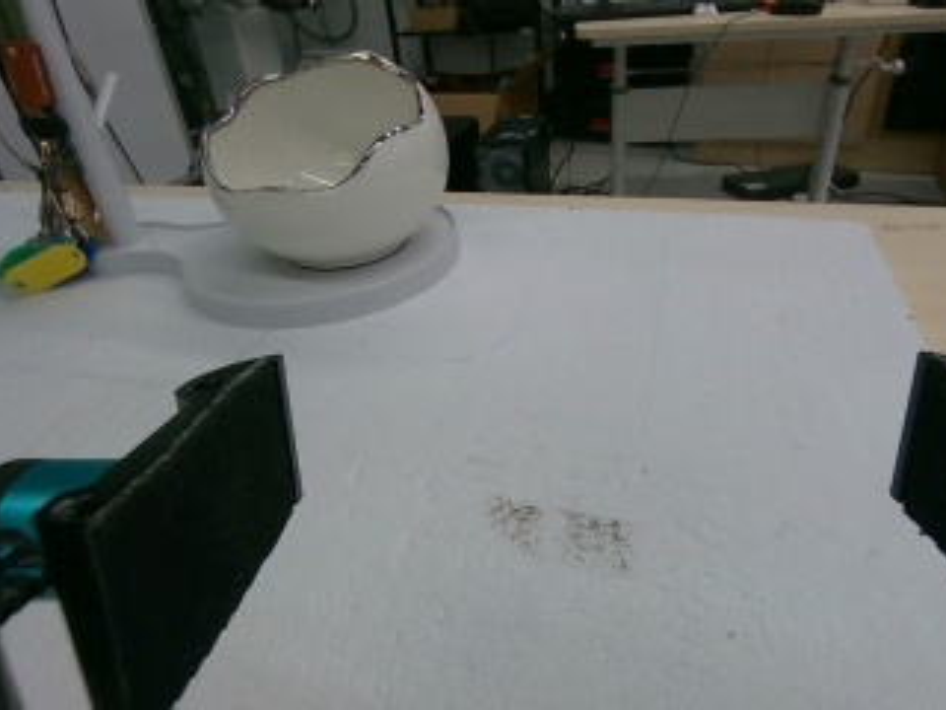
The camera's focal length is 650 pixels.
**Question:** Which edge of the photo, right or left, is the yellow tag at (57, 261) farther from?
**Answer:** Right

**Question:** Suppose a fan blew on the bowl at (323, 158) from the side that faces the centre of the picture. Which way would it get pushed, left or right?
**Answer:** Left

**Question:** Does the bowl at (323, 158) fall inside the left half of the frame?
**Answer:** Yes

